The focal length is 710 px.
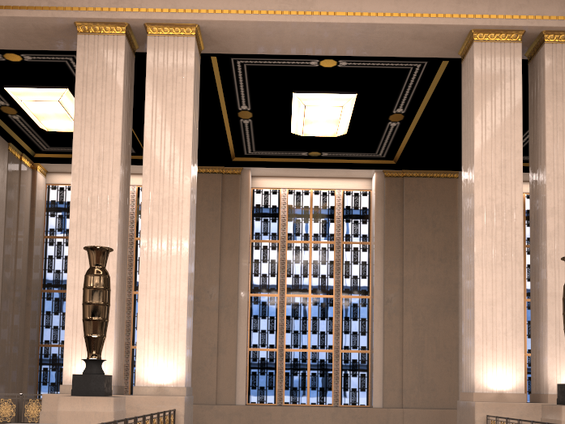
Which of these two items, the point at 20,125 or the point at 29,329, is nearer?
the point at 20,125

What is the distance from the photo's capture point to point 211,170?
17486 millimetres

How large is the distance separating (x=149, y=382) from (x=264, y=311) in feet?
25.3

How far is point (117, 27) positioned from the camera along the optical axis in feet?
36.1

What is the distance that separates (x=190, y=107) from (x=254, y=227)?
24.3 feet

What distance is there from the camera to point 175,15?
35.7 ft

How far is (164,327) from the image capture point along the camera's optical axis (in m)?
9.93

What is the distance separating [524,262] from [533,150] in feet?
23.6

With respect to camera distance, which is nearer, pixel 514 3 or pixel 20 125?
pixel 514 3

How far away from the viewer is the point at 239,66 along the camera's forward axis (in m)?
12.7

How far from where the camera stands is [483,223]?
1032 centimetres

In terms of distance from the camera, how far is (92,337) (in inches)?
336

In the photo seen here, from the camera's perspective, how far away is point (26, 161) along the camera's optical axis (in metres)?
17.1

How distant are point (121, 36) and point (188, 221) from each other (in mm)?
2928

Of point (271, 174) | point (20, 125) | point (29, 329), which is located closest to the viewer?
point (20, 125)

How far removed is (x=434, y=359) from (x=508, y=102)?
24.7 ft

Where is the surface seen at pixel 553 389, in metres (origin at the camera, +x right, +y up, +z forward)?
(3.80, -2.46, 9.75)

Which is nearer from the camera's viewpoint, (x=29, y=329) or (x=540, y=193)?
(x=540, y=193)

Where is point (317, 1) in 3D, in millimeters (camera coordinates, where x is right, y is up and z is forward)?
(501, 2982, 10934)

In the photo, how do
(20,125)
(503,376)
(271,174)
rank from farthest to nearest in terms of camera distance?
(271,174)
(20,125)
(503,376)

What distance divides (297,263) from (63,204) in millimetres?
5961

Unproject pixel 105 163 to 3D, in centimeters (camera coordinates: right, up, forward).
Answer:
(-254, 68, 1051)

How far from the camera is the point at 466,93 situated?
1123 cm
